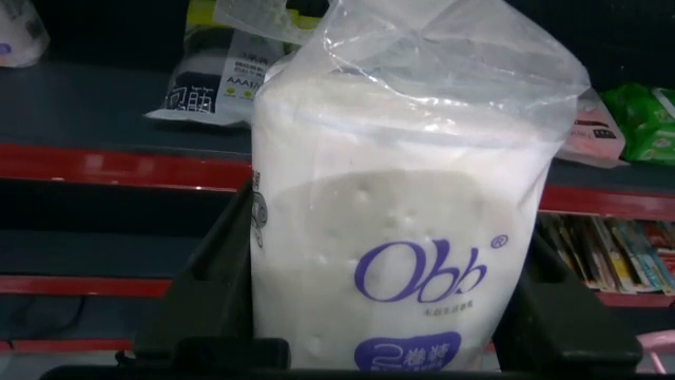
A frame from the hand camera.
Operator: I want to know how far the spot at pixel 90,55 is from the camera. A rough figure will do. Spell it out.
Robot: Forty-four centimetres.
Operator: Say how far the spot at pixel 212,95 is from the spot at pixel 36,356. A rough figure will do. Spell it out.
Robot: One hundred eleven centimetres.
Operator: Where along the depth axis is the spot at pixel 212,95, counting from the camera? A rough figure will do. Spell it out.
Robot: Thirty-eight centimetres.
Operator: Which is further into the scene, the spot at pixel 57,153 or the spot at pixel 633,42?
Robot: The spot at pixel 633,42.
